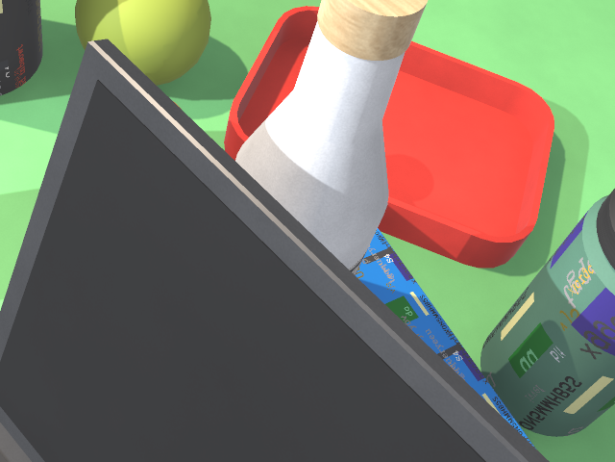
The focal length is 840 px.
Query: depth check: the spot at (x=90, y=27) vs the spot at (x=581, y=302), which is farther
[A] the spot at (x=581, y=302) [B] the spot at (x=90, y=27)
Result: B
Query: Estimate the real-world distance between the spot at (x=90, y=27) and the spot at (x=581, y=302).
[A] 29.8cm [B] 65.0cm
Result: A
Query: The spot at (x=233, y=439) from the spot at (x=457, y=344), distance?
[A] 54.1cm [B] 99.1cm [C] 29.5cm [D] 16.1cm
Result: D
